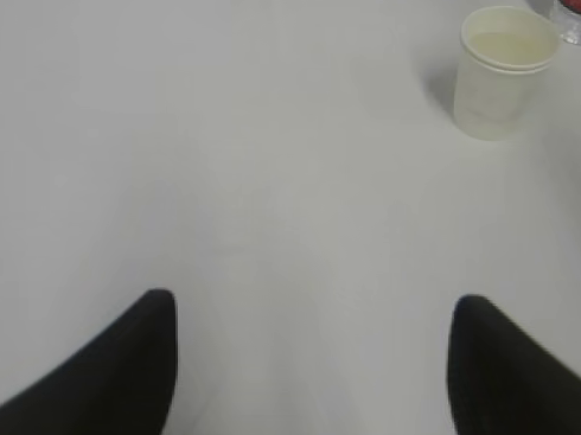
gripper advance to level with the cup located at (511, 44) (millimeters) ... 334
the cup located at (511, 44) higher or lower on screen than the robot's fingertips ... higher
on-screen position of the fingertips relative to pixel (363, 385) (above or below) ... above
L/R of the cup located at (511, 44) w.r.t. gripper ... right
